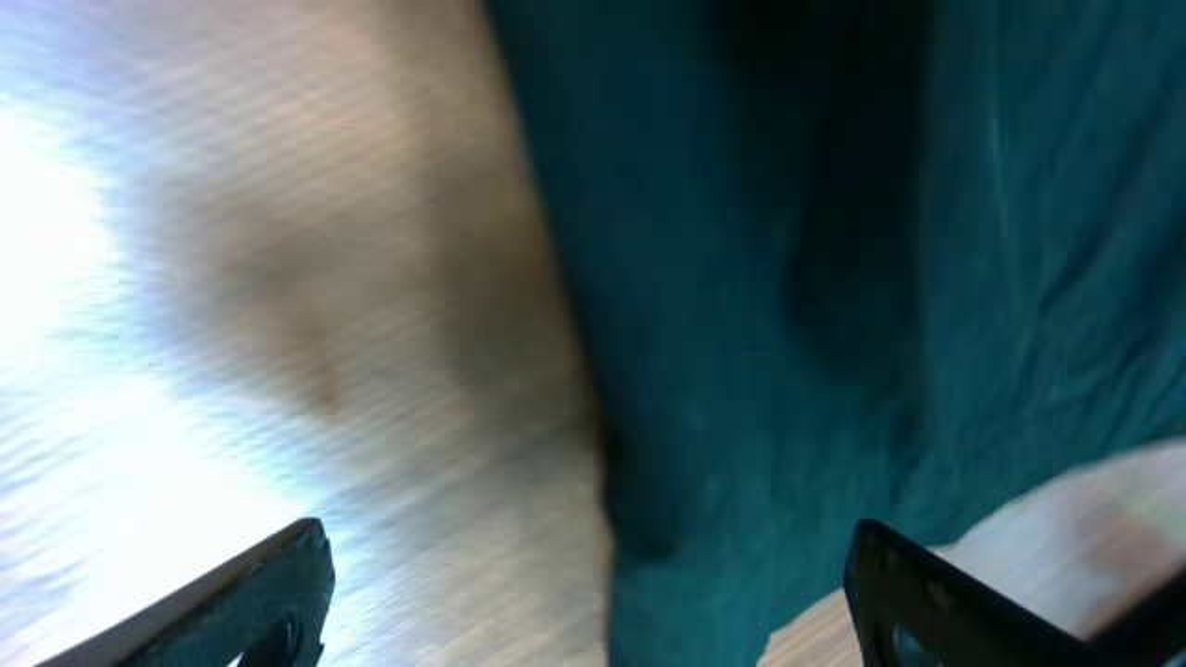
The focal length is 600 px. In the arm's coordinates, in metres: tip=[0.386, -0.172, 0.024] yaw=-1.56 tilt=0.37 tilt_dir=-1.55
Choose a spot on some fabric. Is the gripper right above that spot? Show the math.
Fabric: at (862, 184)
Going straight down, the gripper lands at: (527, 426)
Error right in the picture ≈ 0.079 m
Error up in the picture ≈ 0.045 m
Picture right, in the arm's axes = (cos(yaw), sin(yaw)) = (cos(-1.56), sin(-1.56)) = (0.011, -1.000)
Picture up, in the arm's axes = (-sin(yaw), cos(yaw)) = (1.000, 0.011)
Move = error right × picture right + error up × picture up = 0.079 × (0.011, -1.000) + 0.045 × (1.000, 0.011) = (0.046, -0.079) m
New position = tip + move = (0.386, -0.172) + (0.046, -0.079) = (0.432, -0.251) m
Distance to move = √(0.046² + (-0.079)²) = 0.091 m
Lined up (within 0.02 m)? 0.091 ≥ 0.02, so no
